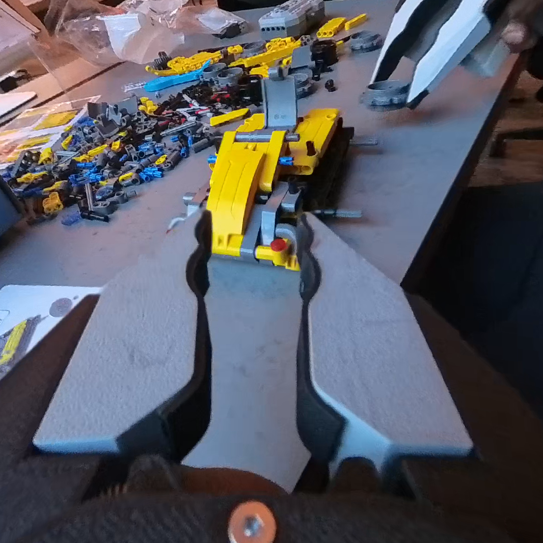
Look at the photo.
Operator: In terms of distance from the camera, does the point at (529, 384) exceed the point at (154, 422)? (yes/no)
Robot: Yes
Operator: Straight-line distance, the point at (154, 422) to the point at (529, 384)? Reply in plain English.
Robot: Measured point to point, the point at (154, 422) and the point at (529, 384) are 9.9 inches apart.
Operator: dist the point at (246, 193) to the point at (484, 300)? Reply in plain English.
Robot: Straight-line distance, the point at (246, 193) to the point at (484, 300): 8.8 inches.
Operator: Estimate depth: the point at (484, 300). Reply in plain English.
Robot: Relative to the camera, the point at (484, 300) sits at a depth of 12.7 inches.
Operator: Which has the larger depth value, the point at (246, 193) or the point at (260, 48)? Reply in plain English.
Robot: Of the pair the point at (246, 193) and the point at (260, 48), the one farther out is the point at (260, 48).
